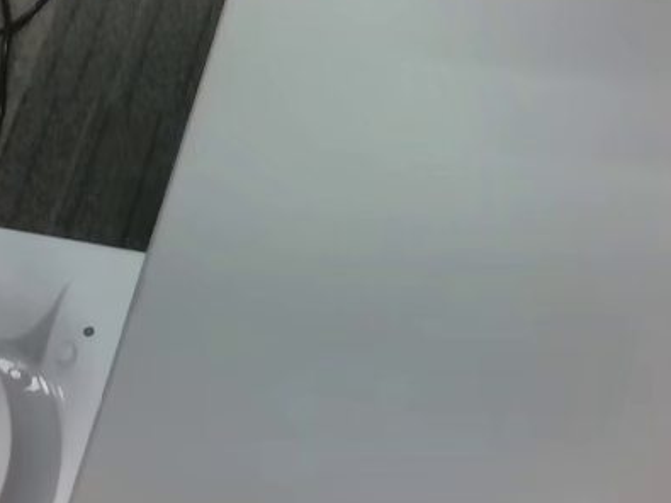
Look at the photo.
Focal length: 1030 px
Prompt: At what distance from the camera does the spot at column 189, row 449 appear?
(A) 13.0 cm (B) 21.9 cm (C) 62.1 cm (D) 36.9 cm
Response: B

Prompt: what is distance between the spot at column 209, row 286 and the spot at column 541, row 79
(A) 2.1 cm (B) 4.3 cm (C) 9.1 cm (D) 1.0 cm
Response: C

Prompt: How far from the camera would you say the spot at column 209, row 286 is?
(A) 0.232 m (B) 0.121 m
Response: A

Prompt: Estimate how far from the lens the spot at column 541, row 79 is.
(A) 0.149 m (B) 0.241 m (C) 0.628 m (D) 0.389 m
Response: B

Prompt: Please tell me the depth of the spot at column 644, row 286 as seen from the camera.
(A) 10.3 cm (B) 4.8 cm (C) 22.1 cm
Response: C

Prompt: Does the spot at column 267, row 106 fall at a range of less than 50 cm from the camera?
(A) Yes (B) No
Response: A

